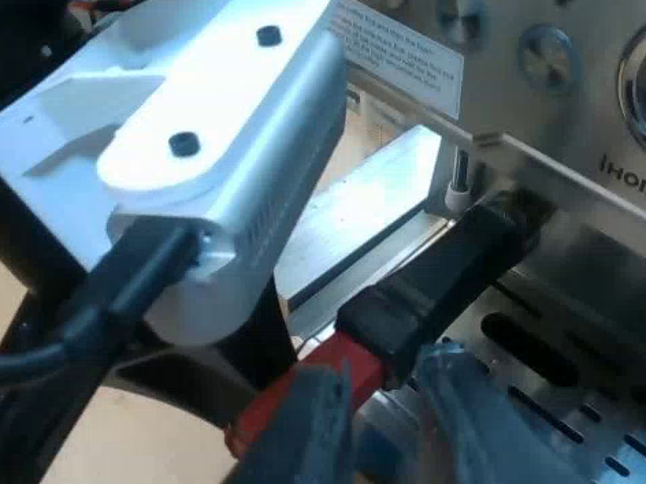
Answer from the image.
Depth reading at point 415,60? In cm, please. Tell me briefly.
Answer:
The range from the camera to point 415,60 is 26.5 cm.
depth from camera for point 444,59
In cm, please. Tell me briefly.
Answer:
Point 444,59 lies at roughly 25.5 cm from the camera.
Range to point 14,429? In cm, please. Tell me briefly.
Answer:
Point 14,429 is at a depth of 18.8 cm.
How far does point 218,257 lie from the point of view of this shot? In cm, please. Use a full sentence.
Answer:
As far as I can tell, point 218,257 is 14.6 cm from the camera.
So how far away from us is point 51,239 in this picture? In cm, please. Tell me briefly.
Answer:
Point 51,239 sits 20.6 cm from the camera.
